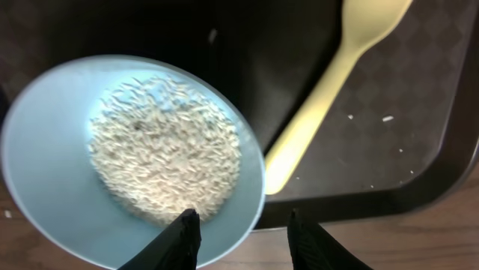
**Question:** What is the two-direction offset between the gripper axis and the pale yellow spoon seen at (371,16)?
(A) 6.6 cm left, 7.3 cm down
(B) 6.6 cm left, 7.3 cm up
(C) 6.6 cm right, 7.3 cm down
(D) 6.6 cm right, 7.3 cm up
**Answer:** (D) 6.6 cm right, 7.3 cm up

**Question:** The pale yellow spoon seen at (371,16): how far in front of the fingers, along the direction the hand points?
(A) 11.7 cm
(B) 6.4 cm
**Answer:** (B) 6.4 cm

